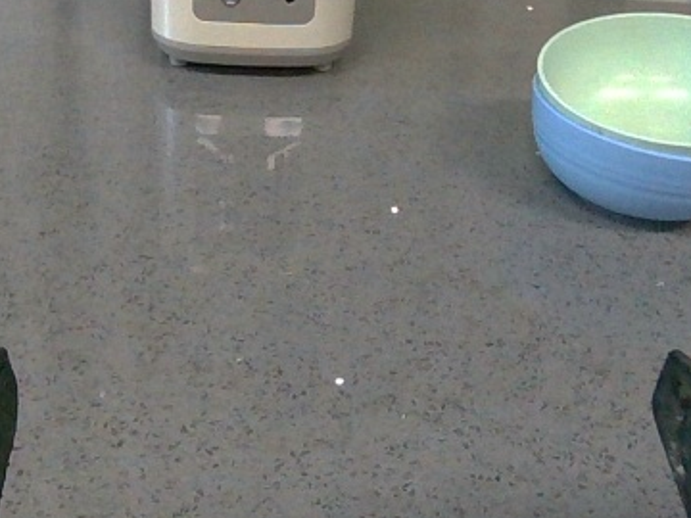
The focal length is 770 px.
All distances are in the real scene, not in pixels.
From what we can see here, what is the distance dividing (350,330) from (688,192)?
0.187 m

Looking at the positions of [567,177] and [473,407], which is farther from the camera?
[567,177]

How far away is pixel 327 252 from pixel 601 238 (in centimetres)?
14.7

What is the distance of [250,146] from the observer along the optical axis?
18.56 inches

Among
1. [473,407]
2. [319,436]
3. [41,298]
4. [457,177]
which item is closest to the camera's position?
[319,436]

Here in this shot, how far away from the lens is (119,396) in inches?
11.41

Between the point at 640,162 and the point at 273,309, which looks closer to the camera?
the point at 273,309

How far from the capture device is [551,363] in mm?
334

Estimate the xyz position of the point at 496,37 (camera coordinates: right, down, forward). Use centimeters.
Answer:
(13.2, -19.6, 68.5)

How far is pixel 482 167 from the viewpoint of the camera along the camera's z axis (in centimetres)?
47.1

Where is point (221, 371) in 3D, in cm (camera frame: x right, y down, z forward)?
(-5.0, 4.5, 30.8)

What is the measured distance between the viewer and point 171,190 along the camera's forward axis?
1.374 feet

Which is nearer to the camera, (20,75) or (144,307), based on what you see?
(144,307)

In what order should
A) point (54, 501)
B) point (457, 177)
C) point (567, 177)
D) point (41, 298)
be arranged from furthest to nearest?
point (457, 177) > point (567, 177) > point (41, 298) > point (54, 501)

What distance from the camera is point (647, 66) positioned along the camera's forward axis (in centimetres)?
48.1

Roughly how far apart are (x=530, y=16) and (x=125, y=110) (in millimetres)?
425

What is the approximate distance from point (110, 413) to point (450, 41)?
490 mm

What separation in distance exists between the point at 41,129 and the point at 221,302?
21.1 cm

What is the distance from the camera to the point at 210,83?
54.6 centimetres

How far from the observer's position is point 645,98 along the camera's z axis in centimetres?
48.5

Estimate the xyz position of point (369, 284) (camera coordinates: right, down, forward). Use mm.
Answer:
(11, 12, 366)

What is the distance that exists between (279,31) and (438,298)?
25.6 centimetres

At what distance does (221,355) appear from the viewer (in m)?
0.315
